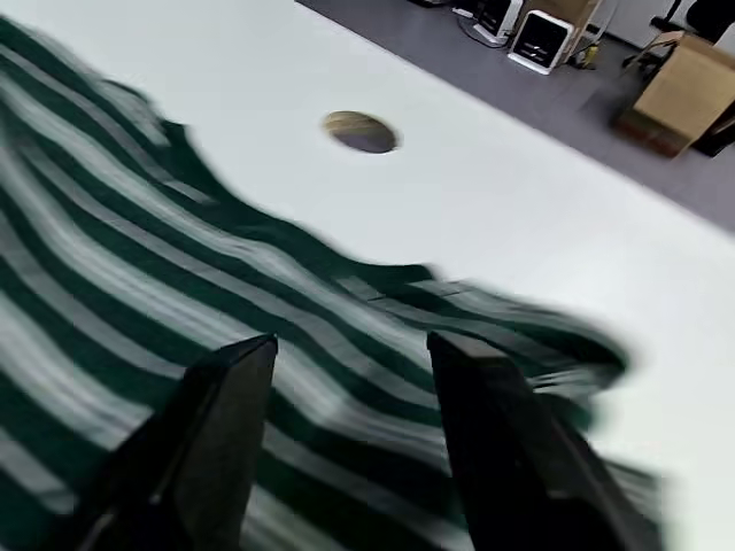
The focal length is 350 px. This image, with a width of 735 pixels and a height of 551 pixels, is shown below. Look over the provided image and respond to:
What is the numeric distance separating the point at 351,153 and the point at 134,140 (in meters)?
0.14

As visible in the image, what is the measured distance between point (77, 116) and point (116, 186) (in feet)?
0.23

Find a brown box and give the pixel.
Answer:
(690,86)

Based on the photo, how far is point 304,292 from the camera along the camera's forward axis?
0.17 metres

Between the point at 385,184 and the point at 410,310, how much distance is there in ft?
0.35

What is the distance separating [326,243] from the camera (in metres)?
0.19

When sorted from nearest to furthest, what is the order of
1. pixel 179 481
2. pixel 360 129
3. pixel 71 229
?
pixel 179 481 < pixel 71 229 < pixel 360 129

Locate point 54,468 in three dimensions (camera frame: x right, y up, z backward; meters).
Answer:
(-0.107, -0.058, -0.119)

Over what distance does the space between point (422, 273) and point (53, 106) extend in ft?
0.80

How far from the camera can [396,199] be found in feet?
0.75

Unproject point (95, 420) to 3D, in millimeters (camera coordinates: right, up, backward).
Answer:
(-99, -44, -129)

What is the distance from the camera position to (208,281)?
0.16m

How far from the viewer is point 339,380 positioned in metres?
0.14

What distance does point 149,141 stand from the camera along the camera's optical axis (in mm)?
210

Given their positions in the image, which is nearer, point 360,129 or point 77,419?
point 77,419

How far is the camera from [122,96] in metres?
0.23

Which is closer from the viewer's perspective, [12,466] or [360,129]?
[12,466]

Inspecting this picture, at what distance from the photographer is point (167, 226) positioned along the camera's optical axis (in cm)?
17.7
